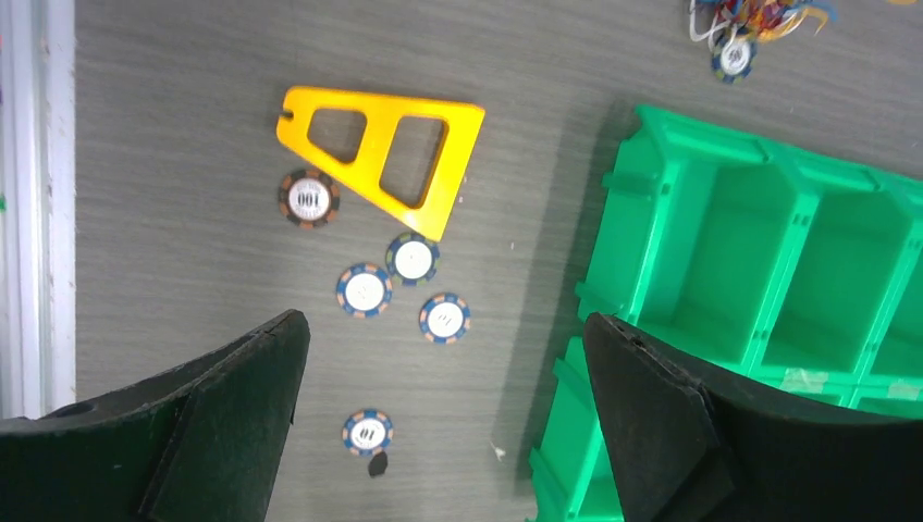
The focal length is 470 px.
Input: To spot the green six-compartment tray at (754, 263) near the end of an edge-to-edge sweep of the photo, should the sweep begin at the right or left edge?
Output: left
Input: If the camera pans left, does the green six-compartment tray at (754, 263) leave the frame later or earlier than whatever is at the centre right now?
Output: earlier
